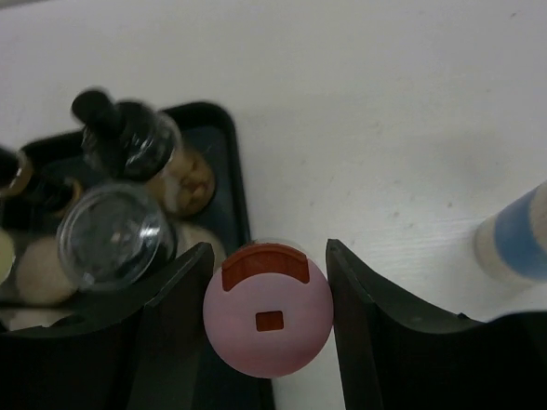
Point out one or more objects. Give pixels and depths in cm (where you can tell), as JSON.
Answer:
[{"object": "black-capped bottle", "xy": [123, 129], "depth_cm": 23.8}, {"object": "clear-lidded jar", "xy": [113, 237]}, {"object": "pink-capped bottle", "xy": [268, 323], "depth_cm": 12.1}]

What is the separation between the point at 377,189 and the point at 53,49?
410 mm

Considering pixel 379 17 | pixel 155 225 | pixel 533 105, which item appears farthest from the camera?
pixel 379 17

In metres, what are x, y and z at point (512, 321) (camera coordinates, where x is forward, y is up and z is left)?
(0.034, -0.011, -0.023)

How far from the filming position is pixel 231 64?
385 millimetres

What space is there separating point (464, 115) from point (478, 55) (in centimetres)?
6.8

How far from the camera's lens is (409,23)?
36.3 cm

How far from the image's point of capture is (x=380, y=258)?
0.301 meters

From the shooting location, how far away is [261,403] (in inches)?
10.96

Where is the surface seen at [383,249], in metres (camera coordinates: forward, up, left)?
(0.303, -0.037, -0.092)

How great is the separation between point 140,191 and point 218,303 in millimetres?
111

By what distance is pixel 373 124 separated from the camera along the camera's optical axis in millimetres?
338

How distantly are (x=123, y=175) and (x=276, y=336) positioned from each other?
0.563ft

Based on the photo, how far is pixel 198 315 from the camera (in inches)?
4.69

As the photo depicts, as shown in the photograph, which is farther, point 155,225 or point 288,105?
point 288,105

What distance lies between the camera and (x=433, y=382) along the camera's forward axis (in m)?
0.051

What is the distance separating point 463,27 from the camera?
351 mm

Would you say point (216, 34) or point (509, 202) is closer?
point (509, 202)
